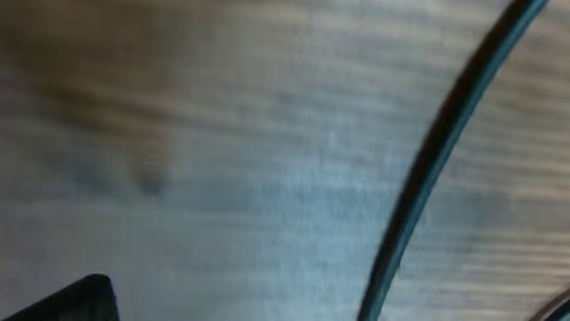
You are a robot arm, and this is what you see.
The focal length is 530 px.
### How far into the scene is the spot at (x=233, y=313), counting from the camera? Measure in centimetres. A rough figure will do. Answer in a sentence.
It's 14 cm away.

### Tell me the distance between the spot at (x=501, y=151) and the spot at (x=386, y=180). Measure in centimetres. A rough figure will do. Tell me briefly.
Approximately 3 cm.

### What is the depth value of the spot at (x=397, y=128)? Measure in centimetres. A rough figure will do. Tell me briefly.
Around 11 cm.

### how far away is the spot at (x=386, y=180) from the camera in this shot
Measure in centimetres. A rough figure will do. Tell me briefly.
Estimated at 12 cm.

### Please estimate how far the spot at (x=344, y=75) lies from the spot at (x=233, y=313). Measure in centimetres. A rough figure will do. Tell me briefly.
7 cm

